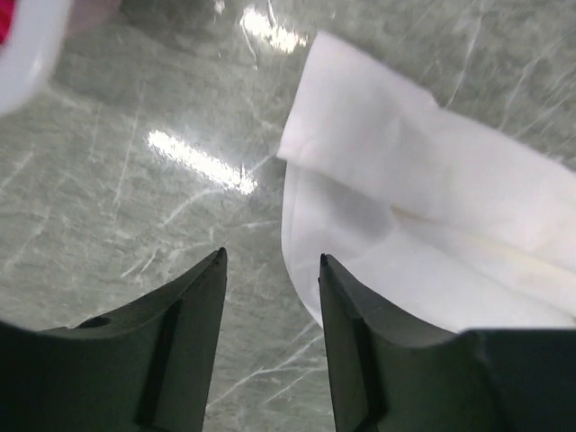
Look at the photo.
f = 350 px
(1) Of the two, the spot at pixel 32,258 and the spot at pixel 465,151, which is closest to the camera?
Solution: the spot at pixel 465,151
